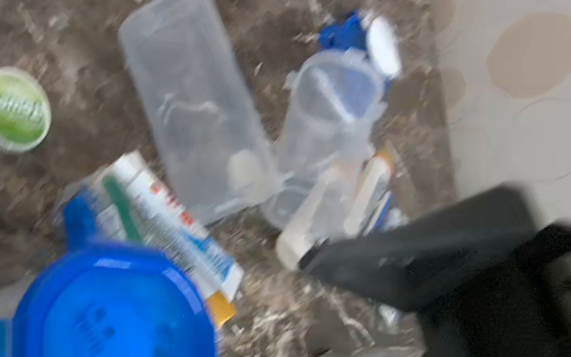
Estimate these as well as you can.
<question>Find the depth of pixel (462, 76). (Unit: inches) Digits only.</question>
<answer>34.8</answer>
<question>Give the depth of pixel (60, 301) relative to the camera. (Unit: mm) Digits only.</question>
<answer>136</answer>
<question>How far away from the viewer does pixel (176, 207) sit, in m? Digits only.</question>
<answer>0.298</answer>
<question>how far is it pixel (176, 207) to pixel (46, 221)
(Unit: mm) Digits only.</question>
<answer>83</answer>
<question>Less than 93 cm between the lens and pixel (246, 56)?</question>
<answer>yes</answer>
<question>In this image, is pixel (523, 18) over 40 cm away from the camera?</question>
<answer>yes</answer>
